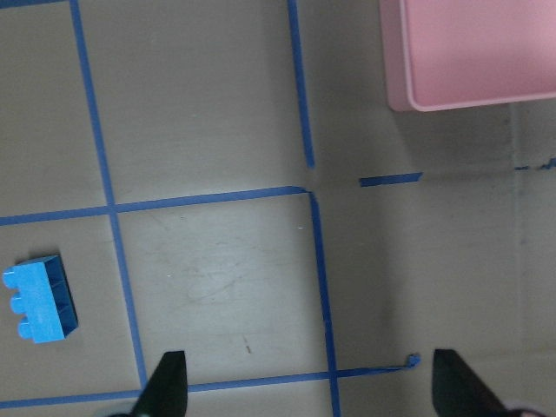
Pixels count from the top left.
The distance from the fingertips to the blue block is 42.2 centimeters.
